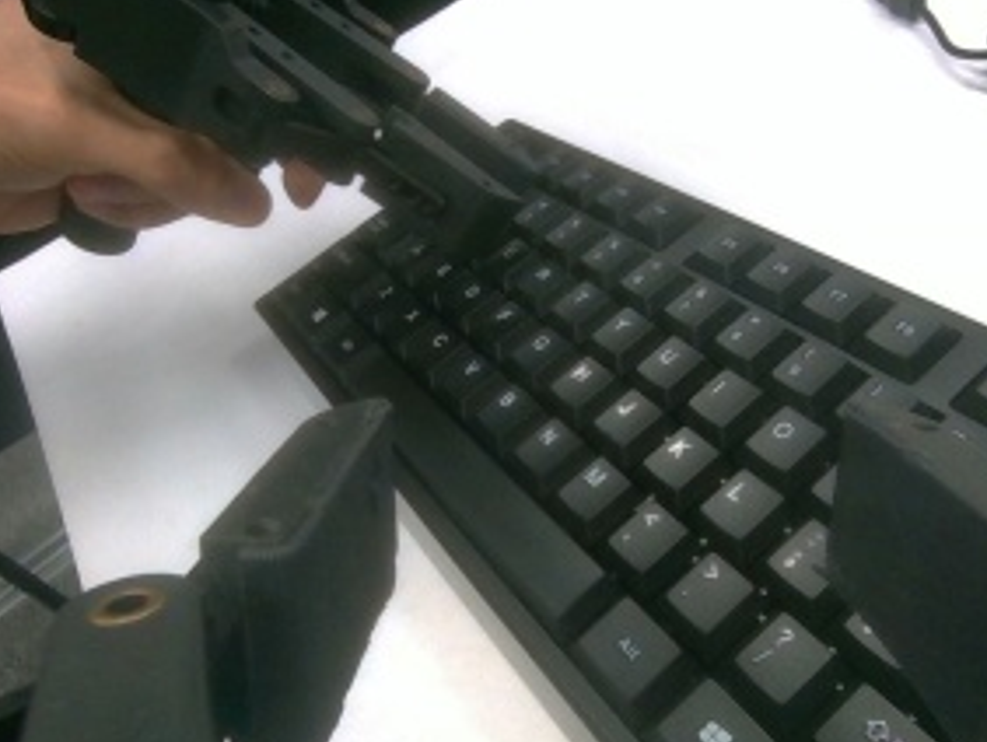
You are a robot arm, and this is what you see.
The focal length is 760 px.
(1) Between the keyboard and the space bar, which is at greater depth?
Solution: the keyboard
